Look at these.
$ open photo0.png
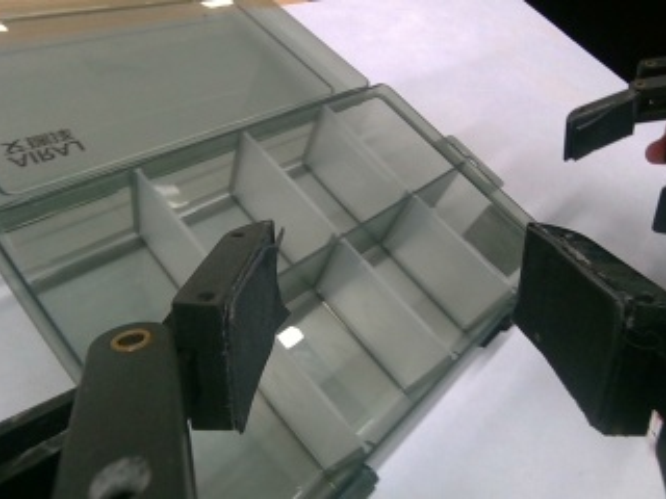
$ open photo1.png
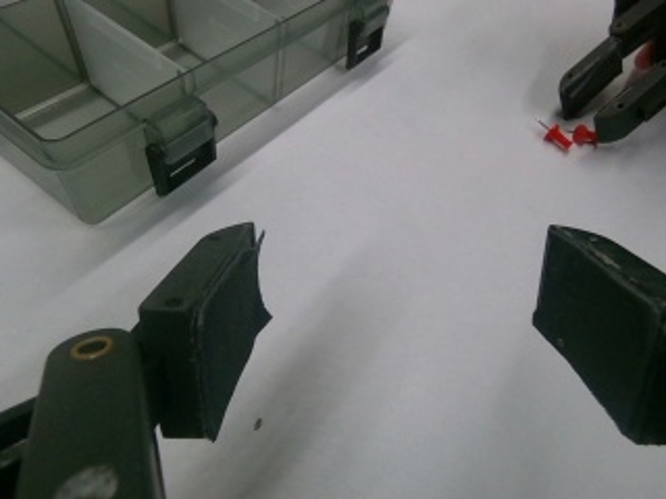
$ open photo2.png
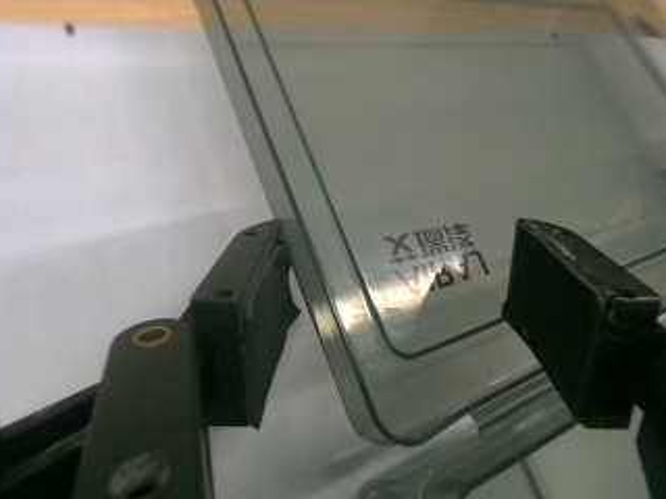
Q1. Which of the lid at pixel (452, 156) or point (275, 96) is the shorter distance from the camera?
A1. point (275, 96)

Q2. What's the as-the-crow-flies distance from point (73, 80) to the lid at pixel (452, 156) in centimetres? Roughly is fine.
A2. about 11 centimetres

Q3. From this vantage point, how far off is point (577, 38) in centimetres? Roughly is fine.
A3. about 22 centimetres

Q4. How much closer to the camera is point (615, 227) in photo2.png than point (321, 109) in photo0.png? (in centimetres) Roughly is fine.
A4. 5 centimetres

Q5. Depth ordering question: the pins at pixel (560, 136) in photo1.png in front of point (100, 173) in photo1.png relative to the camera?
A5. no

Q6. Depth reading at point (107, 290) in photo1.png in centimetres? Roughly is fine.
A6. about 15 centimetres

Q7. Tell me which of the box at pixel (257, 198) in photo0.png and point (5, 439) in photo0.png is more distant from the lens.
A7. the box at pixel (257, 198) in photo0.png

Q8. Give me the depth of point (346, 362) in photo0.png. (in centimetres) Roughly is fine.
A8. about 20 centimetres

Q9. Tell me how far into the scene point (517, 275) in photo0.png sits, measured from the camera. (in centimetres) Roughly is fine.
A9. about 24 centimetres

